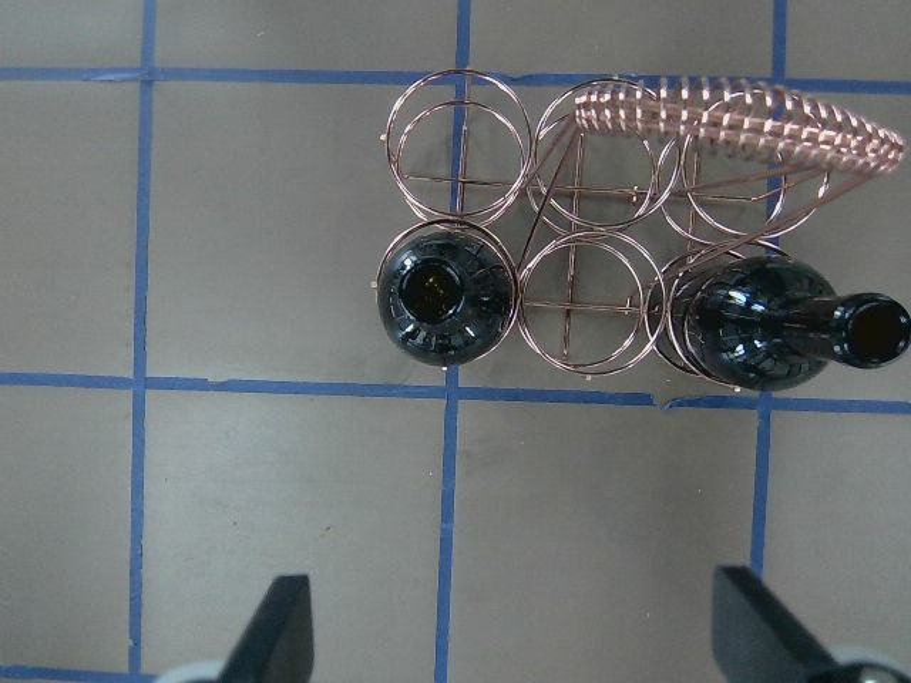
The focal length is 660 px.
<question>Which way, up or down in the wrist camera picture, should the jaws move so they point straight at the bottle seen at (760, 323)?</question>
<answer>Up.</answer>
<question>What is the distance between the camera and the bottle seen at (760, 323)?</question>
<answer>Approx. 12.5 inches.</answer>
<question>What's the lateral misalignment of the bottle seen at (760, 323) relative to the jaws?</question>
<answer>Right by 5.3 inches.</answer>
